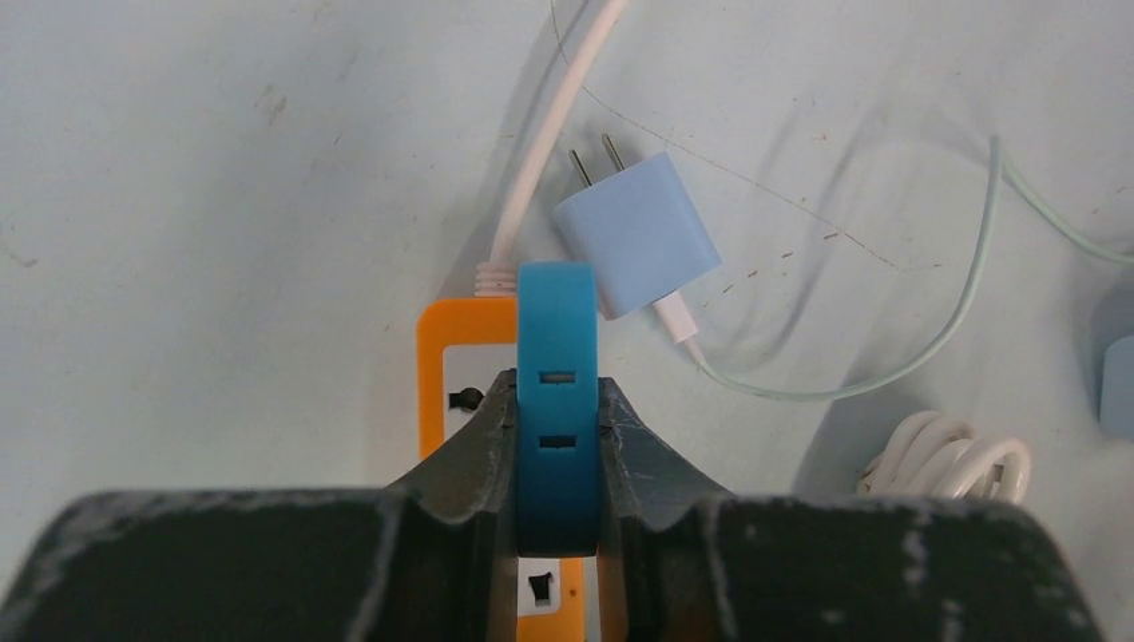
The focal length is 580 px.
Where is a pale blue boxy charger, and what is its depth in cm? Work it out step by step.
Position in the image: (631, 228)
Opposite edges: (607, 179), (666, 294)
Apparent size = sqrt((666 - 607)^2 + (294 - 179)^2) = 129 px
Actual size ≈ 4.1 cm
Depth = focal length * actual size / apparent size = 580 * 4.1 / 129 = 18.4 cm
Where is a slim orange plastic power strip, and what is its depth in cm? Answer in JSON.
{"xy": [462, 321], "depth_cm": 17.0}
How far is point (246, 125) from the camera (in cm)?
19.2
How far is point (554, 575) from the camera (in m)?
0.172
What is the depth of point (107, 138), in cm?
18.8
